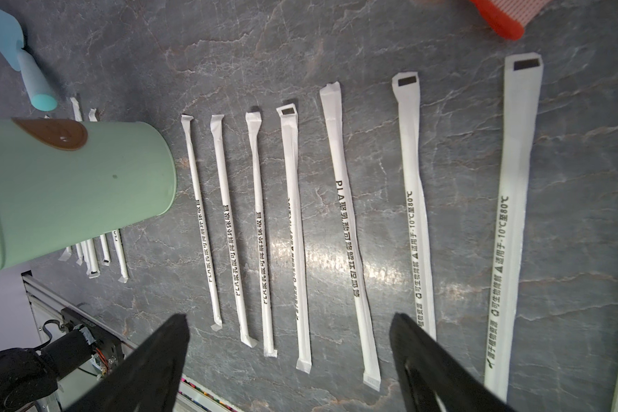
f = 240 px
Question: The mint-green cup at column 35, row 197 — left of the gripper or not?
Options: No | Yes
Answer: Yes

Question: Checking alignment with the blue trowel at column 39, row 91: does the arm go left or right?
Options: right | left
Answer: left

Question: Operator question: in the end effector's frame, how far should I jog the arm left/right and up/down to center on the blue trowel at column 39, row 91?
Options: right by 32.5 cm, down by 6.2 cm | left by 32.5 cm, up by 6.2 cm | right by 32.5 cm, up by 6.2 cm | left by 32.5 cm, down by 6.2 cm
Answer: left by 32.5 cm, up by 6.2 cm

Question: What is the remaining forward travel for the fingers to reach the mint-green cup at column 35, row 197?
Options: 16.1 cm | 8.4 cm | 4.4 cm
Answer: 8.4 cm

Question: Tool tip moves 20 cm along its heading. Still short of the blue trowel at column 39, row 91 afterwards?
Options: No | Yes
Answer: Yes

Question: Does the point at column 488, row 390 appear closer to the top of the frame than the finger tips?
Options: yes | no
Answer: no

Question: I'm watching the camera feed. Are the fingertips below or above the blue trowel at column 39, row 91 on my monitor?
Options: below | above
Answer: below

